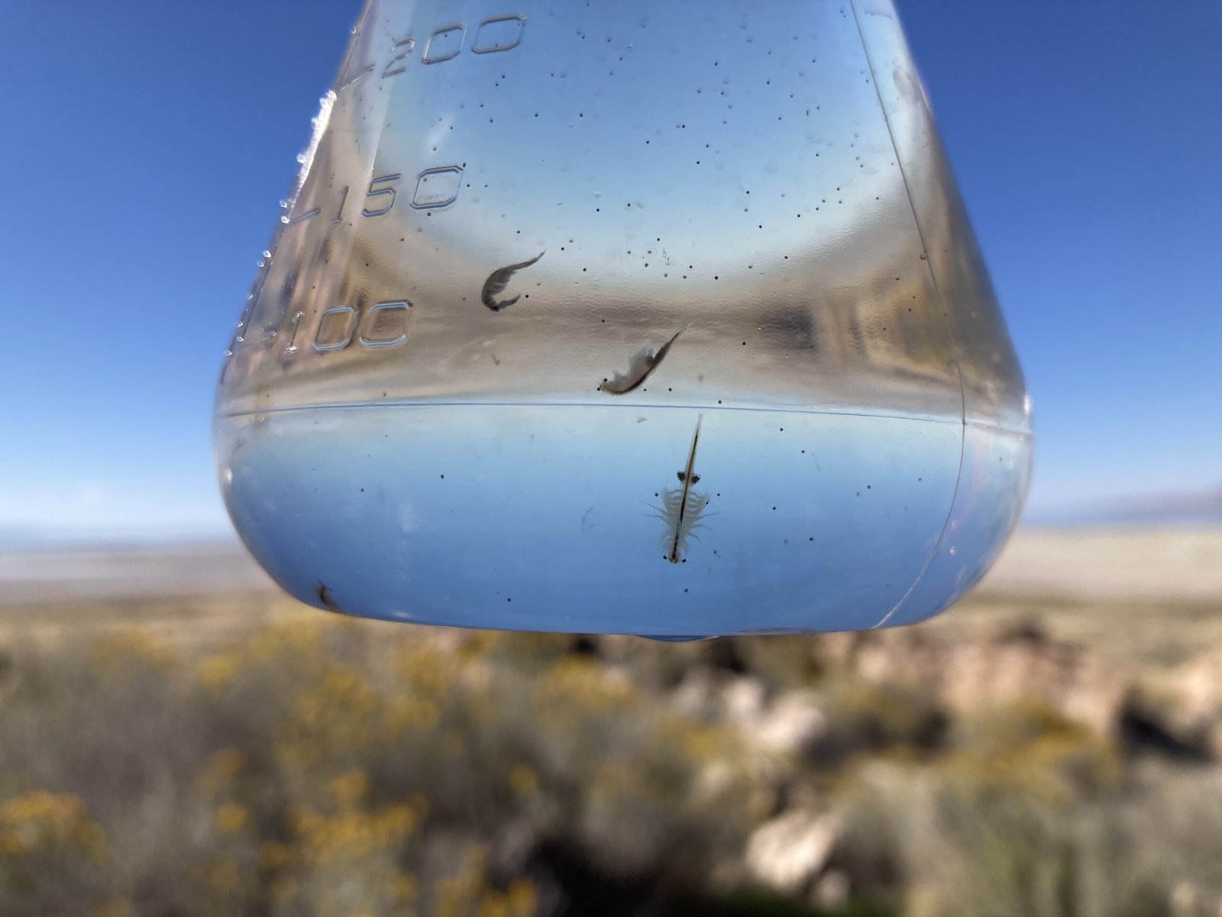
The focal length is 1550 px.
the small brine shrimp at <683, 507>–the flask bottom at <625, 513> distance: 0.5 centimeters
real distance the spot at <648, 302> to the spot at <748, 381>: 1.0 centimeters
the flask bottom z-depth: 12.7 centimeters
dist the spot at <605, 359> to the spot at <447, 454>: 1.6 centimeters
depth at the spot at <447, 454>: 12.9 centimeters
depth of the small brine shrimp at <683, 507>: 12.7 centimeters
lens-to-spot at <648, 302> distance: 12.6 centimeters
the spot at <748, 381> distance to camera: 12.6 centimeters
